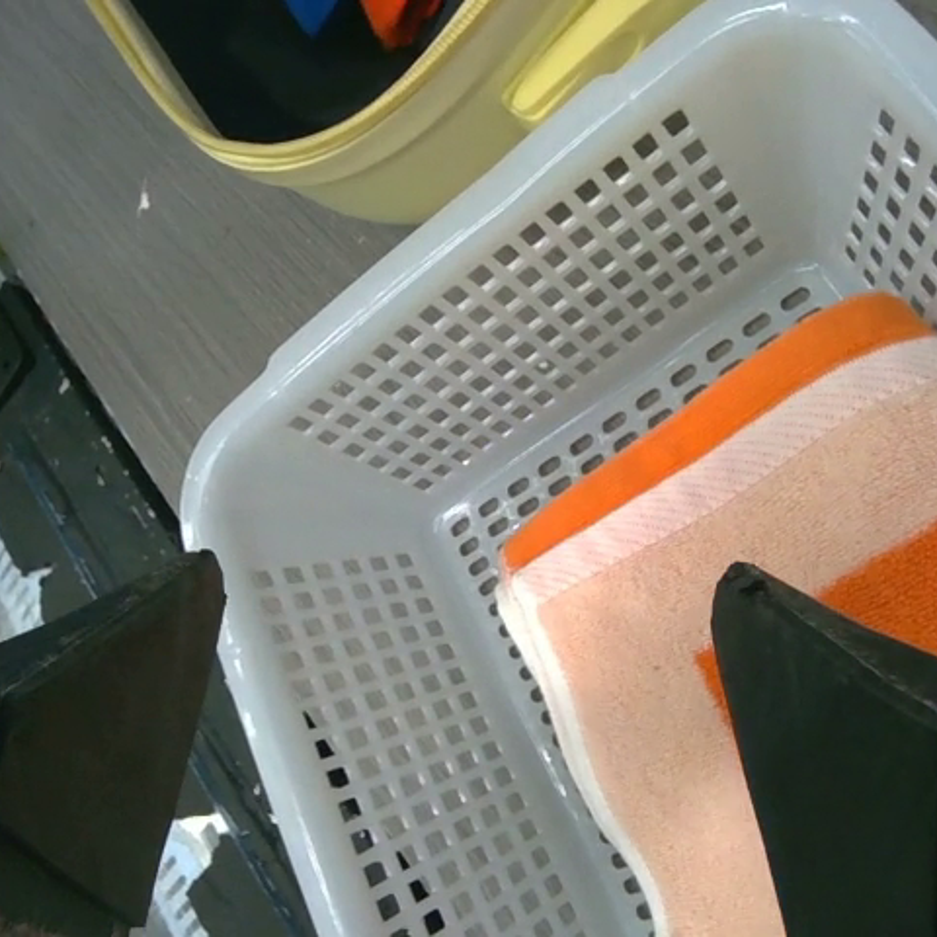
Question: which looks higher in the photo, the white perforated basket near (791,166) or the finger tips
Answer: In the photo, the white perforated basket near (791,166) appears higher than the finger tips.

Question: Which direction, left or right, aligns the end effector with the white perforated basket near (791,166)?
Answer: To grasp the white perforated basket near (791,166), the jaws have to slide right.

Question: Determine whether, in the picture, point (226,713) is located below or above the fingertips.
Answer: Point (226,713) appears below the fingertips in the picture.

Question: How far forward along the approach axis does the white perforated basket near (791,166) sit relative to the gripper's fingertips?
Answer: Along the tool axis, the white perforated basket near (791,166) sits beyond the tool tip by 15.6 cm.

